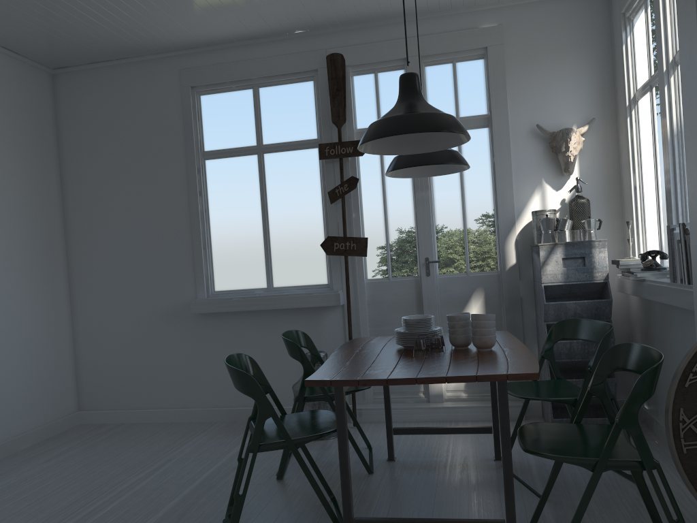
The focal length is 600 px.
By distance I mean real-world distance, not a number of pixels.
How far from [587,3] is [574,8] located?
0.11 m

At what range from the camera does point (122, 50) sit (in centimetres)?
582

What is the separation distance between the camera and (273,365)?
19.2 ft

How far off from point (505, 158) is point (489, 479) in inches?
110

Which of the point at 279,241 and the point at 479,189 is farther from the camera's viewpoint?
the point at 279,241

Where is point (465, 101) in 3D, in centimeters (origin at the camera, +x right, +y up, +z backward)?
(107, 155, -549)

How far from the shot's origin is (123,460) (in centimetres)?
493

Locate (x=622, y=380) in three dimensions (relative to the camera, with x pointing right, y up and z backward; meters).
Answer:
(2.38, -0.94, -5.25)

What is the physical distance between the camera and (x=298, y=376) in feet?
19.1

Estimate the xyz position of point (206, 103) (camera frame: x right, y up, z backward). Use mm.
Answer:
(-1406, 1676, -5979)

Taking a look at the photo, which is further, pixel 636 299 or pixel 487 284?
pixel 487 284

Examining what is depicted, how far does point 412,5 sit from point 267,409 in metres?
3.84

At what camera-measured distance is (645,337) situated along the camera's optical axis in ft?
15.7

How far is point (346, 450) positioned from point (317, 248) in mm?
3105

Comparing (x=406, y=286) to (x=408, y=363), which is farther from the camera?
(x=406, y=286)

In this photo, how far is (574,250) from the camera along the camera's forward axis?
15.3 feet

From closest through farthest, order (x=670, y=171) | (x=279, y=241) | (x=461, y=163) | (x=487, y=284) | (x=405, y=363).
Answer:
(x=405, y=363) < (x=670, y=171) < (x=461, y=163) < (x=487, y=284) < (x=279, y=241)

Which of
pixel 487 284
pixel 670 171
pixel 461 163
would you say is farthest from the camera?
pixel 487 284

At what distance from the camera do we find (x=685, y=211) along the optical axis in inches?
153

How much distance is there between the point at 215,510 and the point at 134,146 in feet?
12.6

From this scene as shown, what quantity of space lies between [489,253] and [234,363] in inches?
111

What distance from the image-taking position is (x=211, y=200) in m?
6.00

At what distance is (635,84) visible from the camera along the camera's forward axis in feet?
15.7
